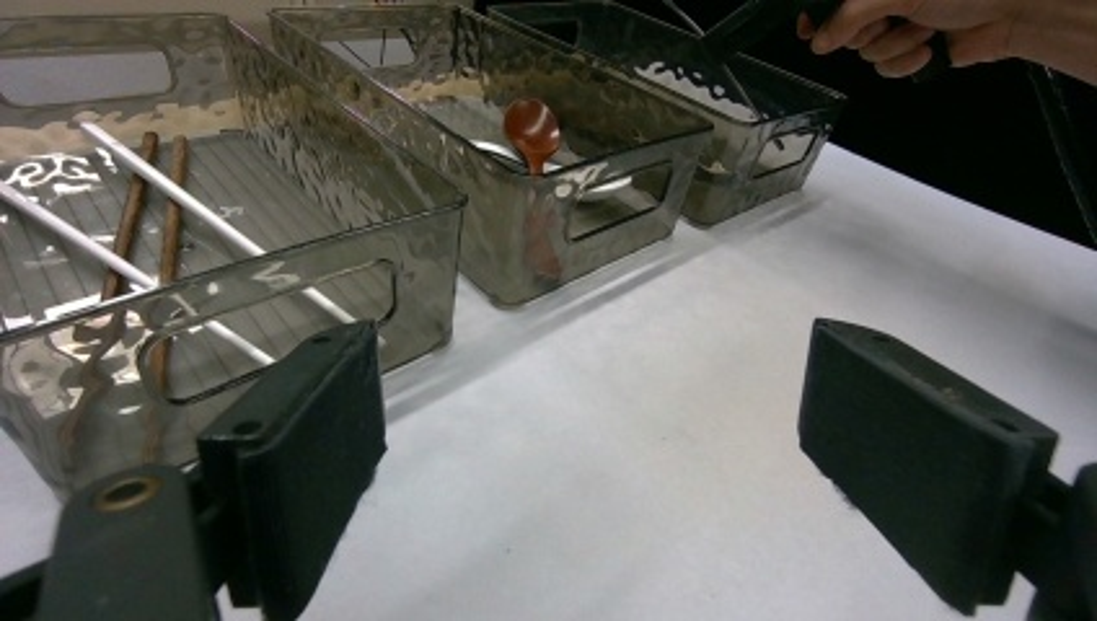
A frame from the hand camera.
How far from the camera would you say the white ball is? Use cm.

can't see any white ball

